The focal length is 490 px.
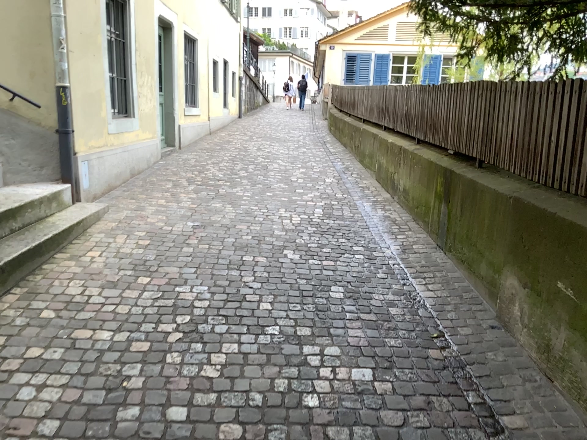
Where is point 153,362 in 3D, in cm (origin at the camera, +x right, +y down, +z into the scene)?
(-66, 70, 239)

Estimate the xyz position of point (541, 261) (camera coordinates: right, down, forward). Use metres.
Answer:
(1.30, 0.21, 2.51)

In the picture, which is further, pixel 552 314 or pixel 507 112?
pixel 507 112

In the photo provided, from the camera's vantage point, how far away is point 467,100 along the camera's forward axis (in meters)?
3.92

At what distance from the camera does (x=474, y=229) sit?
137 inches

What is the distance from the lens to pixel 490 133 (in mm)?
3480

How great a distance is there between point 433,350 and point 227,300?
1.28m

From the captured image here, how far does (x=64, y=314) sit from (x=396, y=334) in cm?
191

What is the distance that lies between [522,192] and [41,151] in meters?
4.05

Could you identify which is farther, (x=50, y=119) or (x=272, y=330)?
(x=50, y=119)

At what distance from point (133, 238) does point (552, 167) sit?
3099 millimetres

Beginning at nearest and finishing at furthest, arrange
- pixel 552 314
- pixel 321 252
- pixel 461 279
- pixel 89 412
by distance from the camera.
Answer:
1. pixel 89 412
2. pixel 552 314
3. pixel 461 279
4. pixel 321 252

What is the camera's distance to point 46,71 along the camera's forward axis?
4.52 m

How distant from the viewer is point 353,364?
250 cm

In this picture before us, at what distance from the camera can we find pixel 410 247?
4.30m

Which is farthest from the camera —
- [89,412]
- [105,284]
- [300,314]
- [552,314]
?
[105,284]

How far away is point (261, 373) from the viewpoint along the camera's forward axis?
237 centimetres

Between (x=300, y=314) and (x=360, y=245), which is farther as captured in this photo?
(x=360, y=245)

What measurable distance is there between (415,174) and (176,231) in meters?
2.44

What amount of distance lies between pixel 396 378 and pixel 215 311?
1.13m

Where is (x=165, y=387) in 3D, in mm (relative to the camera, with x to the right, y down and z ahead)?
(-562, 760, 2213)

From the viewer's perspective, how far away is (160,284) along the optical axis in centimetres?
325

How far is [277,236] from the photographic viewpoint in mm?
4383
